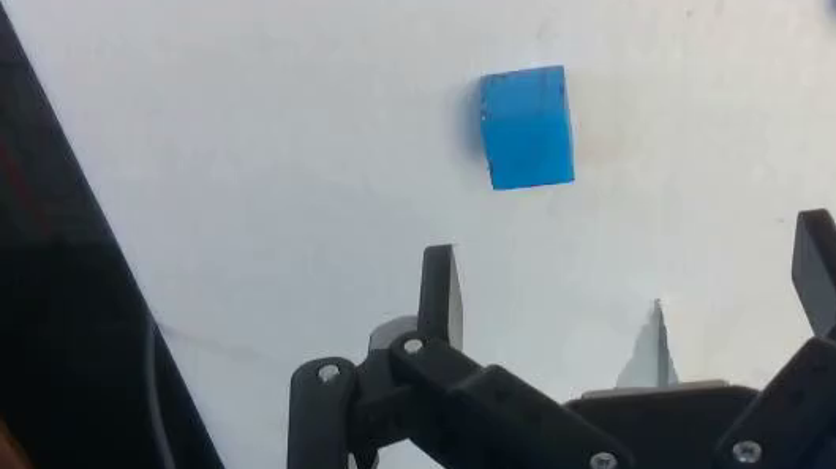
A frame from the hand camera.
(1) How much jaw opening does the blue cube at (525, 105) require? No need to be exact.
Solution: Around 5 cm.
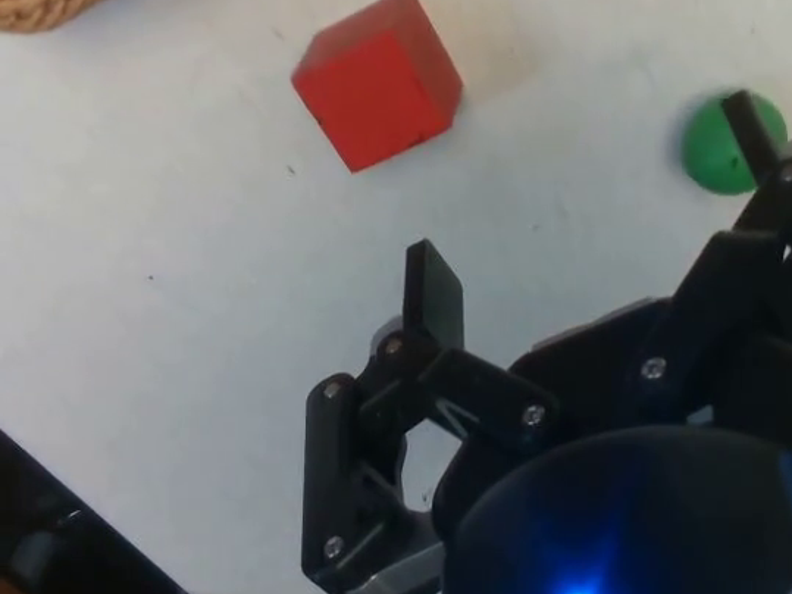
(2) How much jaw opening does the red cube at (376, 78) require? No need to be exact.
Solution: Around 7 cm.
